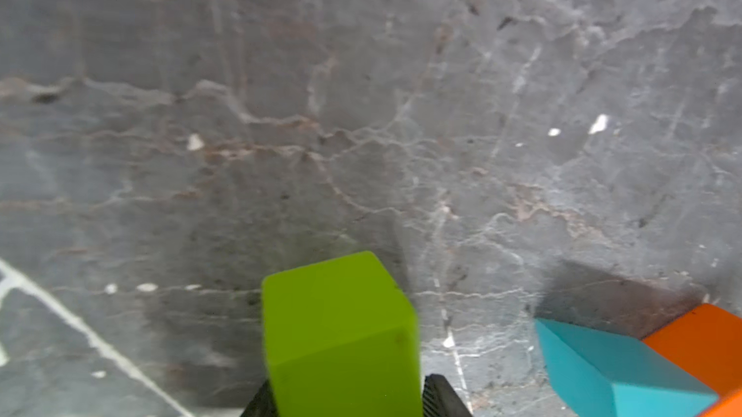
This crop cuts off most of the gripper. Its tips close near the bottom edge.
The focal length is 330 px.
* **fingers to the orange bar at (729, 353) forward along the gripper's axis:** 2.3 cm.
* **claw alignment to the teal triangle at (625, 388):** 7.5 cm to the right, 0.7 cm up.
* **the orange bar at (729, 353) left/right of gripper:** Right.
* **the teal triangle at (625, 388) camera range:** 9.1 cm.
